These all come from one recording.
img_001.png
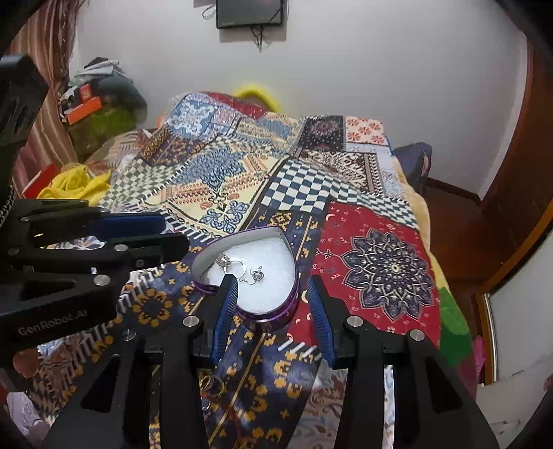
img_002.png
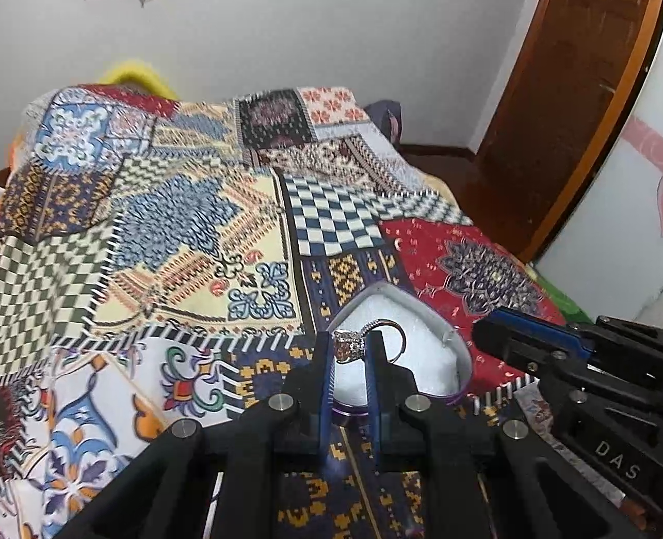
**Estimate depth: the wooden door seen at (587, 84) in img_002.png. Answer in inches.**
38.7

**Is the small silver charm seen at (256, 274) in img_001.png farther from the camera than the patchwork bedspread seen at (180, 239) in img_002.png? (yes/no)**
no

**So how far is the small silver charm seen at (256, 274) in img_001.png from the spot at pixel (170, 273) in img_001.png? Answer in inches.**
3.9

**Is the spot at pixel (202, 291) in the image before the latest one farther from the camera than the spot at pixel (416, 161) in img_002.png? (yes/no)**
no

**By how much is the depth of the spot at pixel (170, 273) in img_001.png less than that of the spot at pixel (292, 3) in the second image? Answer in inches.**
28.3

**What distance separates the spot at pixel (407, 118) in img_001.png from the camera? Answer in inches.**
41.7

